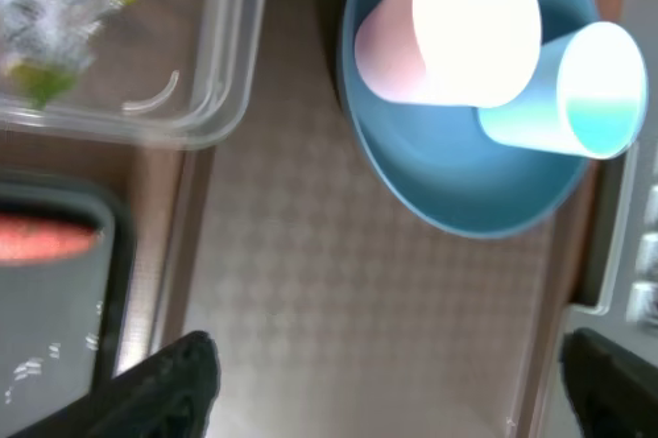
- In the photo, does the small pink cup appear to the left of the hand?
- nope
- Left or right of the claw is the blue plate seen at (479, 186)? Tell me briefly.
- The blue plate? right.
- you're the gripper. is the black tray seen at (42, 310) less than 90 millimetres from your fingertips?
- nope
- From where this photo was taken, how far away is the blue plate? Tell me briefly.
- It's roughly 302 millimetres from the lens.
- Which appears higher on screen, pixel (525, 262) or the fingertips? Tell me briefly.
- Pixel (525, 262) is higher in the shot.
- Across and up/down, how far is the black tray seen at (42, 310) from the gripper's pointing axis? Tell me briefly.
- Go 158 millimetres left and 59 millimetres down.
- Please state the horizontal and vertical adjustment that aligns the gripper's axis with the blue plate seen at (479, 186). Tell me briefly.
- Go 65 millimetres right and 51 millimetres down.
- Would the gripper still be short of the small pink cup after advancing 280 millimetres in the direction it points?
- nope
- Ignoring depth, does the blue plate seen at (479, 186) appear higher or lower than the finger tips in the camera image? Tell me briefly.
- In the camera image, the blue plate seen at (479, 186) appears higher than the finger tips.
